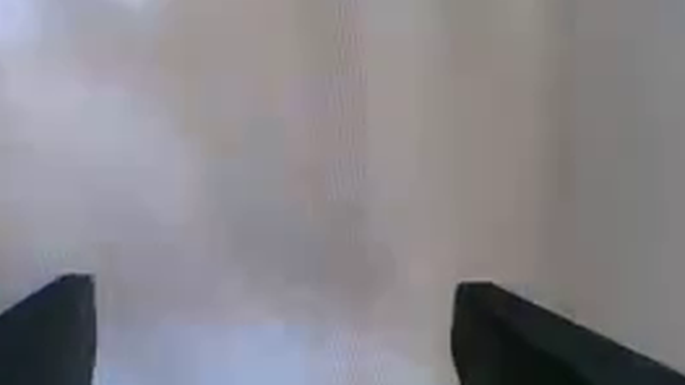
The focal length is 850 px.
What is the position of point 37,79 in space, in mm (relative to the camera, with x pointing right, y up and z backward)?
(-45, 17, -119)

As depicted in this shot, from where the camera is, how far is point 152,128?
4.88 inches

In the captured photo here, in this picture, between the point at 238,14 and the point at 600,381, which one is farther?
the point at 238,14

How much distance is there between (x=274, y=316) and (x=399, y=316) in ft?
0.065

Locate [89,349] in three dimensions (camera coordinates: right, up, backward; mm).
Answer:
(-30, -19, -96)

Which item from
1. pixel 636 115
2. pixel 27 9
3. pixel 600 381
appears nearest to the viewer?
pixel 600 381

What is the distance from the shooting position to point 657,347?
14.8cm

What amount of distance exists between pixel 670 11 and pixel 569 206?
3.3 centimetres

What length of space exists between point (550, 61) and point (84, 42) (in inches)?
2.77

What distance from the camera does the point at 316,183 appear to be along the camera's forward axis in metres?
0.131

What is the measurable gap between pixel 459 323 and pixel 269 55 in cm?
4.7

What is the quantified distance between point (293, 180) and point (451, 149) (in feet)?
0.082

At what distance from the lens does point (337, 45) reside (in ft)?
0.418

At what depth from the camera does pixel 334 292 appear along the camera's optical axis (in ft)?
0.441

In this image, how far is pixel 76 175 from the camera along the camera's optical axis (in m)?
0.123

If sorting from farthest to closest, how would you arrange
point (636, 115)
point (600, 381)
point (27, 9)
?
point (636, 115), point (27, 9), point (600, 381)

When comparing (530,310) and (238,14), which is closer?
(530,310)

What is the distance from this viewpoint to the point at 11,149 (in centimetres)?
12.0

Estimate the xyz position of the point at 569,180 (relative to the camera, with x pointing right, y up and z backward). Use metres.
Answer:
(0.034, 0.002, -0.139)

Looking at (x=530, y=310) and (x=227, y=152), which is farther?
(x=227, y=152)

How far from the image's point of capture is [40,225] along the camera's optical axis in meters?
0.123

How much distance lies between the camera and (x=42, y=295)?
92 mm
